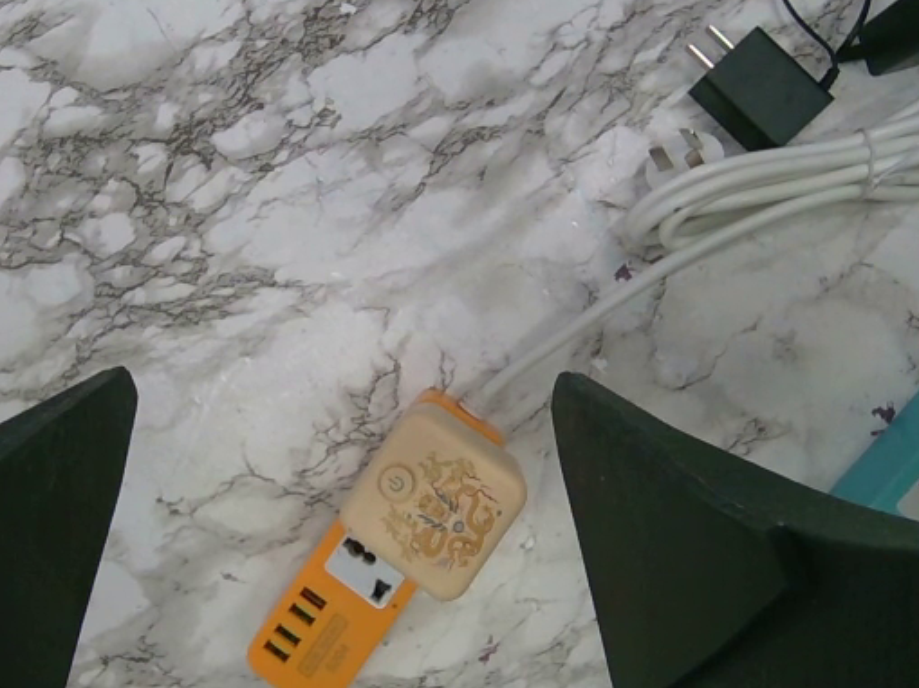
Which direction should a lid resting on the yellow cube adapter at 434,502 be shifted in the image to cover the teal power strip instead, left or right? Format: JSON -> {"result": "right"}
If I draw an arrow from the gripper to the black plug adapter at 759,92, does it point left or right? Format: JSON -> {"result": "right"}
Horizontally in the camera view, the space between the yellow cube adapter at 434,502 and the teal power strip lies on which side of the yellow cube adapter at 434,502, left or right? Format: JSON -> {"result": "right"}
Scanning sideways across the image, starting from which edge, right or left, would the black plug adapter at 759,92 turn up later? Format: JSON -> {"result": "left"}
